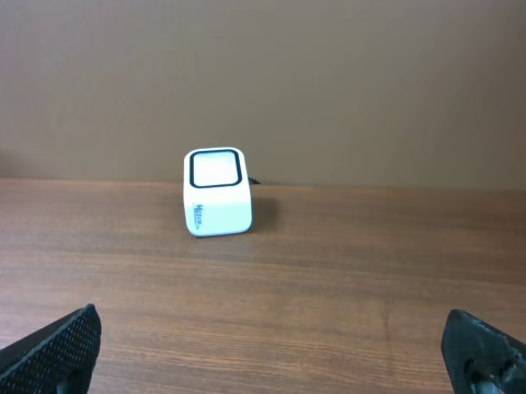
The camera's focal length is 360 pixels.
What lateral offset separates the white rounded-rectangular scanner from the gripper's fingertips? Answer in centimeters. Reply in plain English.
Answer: Approximately 8.1 centimetres to the left.
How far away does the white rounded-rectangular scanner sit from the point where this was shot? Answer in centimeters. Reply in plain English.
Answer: Maybe 49.7 centimetres.
